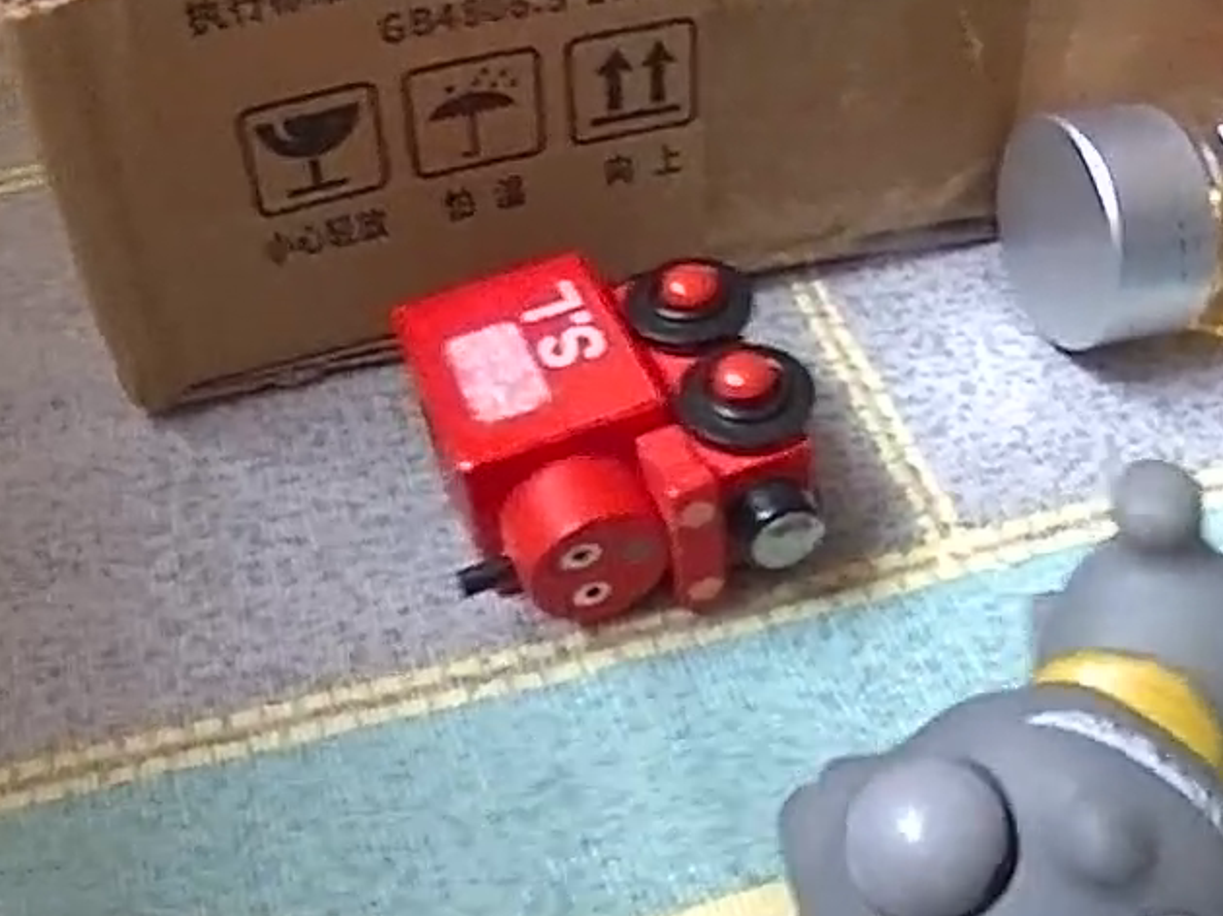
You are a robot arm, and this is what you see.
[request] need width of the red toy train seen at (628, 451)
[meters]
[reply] Something like 0.049 m.
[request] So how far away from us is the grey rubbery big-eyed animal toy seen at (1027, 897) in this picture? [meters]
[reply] Close to 0.133 m.
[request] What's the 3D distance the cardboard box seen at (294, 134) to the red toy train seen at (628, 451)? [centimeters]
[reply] approx 6.9 cm
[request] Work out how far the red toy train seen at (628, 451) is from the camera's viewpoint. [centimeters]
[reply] That's 19.0 cm.
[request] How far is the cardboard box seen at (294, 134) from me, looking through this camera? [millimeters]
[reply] 191 mm.
